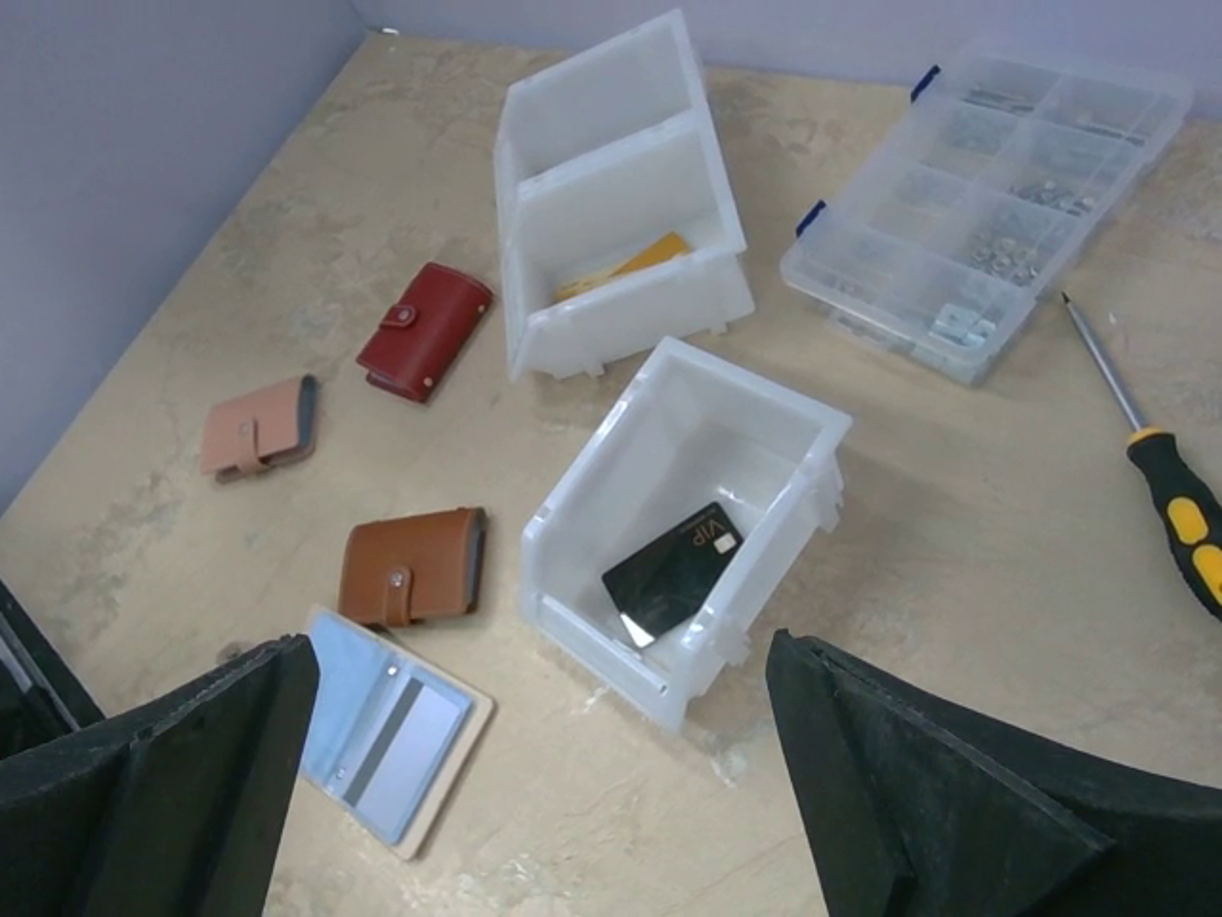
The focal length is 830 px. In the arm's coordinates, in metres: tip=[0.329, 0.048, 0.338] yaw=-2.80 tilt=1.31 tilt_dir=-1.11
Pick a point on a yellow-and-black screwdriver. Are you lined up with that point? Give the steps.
Yellow-and-black screwdriver: pixel (1221, 562)
Going straight down, the gripper lands at: (826, 789)
Error right in the picture ≈ 0.185 m
Error up in the picture ≈ 0.082 m
Picture right, in the arm's axes = (cos(yaw), sin(yaw)) = (cos(-2.80), sin(-2.80)) = (-0.942, -0.335)
Picture up, in the arm's axes = (-sin(yaw), cos(yaw)) = (0.335, -0.942)
Move = error right × picture right + error up × picture up = 0.185 × (-0.942, -0.335) + 0.082 × (0.335, -0.942) = (-0.147, -0.139) m
Goal = tip + move = (0.329, 0.048) + (-0.147, -0.139) = (0.182, -0.091) m
Distance to move = √((-0.147)² + (-0.139)²) = 0.202 m
Lined up (within 0.02 m)? 0.202 ≥ 0.02, so no
